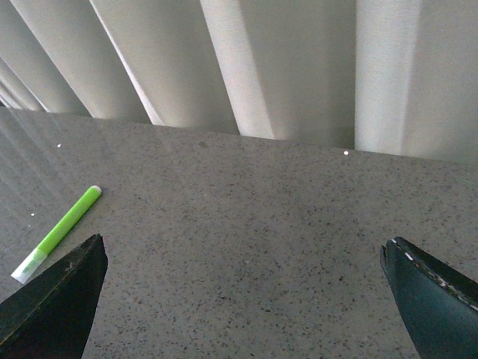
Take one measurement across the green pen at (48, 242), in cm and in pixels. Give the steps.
Actual size: about 13.2 cm
Edges: (17, 279), (97, 187)
Size in pixels = sqrt((97 - 17)^2 + (279 - 187)^2) = 122 px
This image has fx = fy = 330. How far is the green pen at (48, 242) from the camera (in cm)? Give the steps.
Distance from the camera = focal length * actual size / size in pixels = 330 * 13.2 / 122 = 35.7 cm
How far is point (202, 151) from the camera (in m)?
0.427
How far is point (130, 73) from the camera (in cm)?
41.9
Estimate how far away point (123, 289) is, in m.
0.311
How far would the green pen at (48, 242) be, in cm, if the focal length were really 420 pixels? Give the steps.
Distance from the camera = focal length * actual size / size in pixels = 420 * 13.2 / 122 = 45.4 cm
